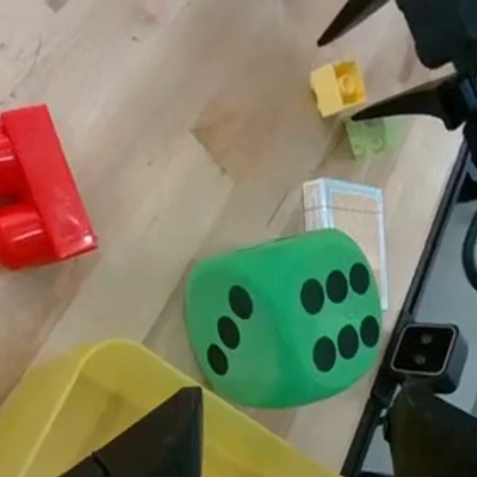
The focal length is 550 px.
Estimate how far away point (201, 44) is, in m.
0.32
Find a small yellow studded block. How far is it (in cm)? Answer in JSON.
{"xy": [336, 84], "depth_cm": 37.6}
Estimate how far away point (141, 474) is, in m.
0.07
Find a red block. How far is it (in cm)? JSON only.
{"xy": [9, 160], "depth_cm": 22.0}
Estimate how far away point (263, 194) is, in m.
0.35
